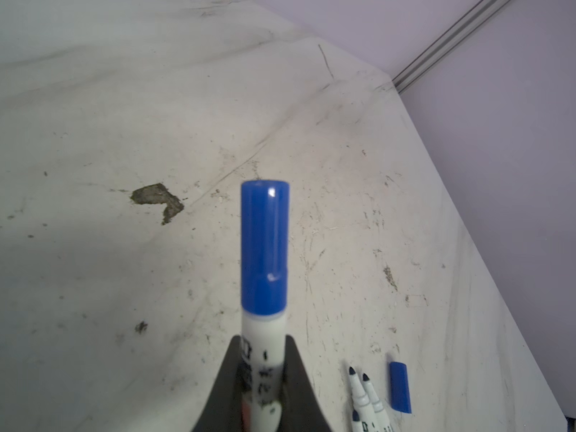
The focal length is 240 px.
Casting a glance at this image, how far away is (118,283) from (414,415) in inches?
10.65

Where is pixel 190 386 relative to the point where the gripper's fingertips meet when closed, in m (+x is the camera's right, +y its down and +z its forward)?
(-0.044, 0.039, 0.037)

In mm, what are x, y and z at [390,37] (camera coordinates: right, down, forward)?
(204, -336, 508)

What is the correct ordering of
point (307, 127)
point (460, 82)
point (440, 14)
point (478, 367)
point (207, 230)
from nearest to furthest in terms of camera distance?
point (207, 230), point (307, 127), point (478, 367), point (440, 14), point (460, 82)

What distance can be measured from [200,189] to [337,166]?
7.37 inches

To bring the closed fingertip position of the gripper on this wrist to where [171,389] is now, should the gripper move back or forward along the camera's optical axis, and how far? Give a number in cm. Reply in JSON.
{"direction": "forward", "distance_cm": 3.1}

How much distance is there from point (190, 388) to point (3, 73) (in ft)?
0.654

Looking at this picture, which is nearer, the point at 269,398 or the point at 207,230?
the point at 269,398

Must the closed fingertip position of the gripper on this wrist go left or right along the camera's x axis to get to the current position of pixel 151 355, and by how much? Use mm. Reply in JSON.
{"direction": "left", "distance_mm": 63}

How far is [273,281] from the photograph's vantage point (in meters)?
0.066

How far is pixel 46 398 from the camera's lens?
0.314 ft

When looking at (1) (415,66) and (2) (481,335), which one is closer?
(2) (481,335)

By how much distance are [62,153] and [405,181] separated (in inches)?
17.50

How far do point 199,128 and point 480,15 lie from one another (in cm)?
63.6

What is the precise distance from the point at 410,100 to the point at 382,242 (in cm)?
48.2

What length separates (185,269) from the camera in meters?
0.152

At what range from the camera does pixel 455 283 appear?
0.399 meters

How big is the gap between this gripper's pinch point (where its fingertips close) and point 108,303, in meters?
0.088

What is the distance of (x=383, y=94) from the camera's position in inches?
20.87

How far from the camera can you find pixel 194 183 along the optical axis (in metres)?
0.177

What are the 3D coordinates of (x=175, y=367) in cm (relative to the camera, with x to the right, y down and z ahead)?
(-6.3, 7.8, 13.0)

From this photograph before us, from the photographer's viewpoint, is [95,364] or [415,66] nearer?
[95,364]

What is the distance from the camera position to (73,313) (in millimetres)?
110

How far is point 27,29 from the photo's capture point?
13.9 centimetres

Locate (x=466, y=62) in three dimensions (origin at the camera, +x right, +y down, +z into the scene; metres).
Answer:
(0.379, -0.308, 0.561)

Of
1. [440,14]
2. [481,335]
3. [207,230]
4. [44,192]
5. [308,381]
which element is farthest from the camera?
[440,14]

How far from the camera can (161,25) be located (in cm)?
21.1
